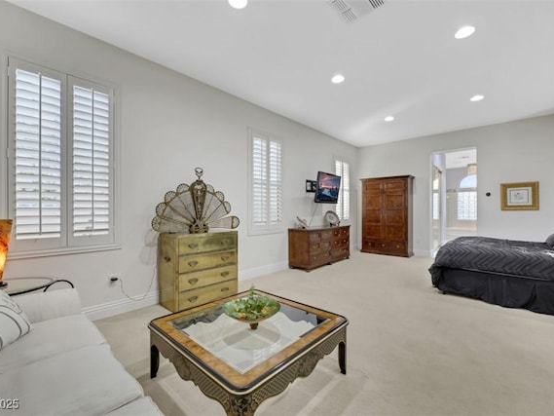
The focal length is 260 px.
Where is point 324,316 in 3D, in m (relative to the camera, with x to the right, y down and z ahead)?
(0.33, 0.75, 1.80)

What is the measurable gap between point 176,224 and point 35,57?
205 cm

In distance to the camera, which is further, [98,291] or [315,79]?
[315,79]

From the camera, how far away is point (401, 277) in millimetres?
4368

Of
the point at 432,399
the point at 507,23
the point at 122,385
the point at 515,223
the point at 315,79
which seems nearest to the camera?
the point at 122,385

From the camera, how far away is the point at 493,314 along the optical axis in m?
2.87

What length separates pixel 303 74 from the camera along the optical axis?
135 inches

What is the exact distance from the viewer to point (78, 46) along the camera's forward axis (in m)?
2.60

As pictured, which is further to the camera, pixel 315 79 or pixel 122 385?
pixel 315 79

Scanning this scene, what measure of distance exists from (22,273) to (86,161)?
114 centimetres

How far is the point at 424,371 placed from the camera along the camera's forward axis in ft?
6.09

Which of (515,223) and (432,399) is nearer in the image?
(432,399)

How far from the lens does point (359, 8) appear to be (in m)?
2.28

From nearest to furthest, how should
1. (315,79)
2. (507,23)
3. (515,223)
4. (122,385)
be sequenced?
(122,385) < (507,23) < (315,79) < (515,223)

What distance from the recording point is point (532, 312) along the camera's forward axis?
2923mm

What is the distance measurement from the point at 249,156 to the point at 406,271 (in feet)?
11.4

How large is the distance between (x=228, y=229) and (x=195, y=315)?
2043mm

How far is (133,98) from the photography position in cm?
296

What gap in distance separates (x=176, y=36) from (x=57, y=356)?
284 cm

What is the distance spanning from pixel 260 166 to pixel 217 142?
0.91 meters

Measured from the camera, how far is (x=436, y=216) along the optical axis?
6782 millimetres

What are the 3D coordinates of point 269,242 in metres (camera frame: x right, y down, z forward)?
(-0.14, 0.61, 4.66)

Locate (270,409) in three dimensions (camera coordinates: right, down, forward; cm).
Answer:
(-4, 115, 150)
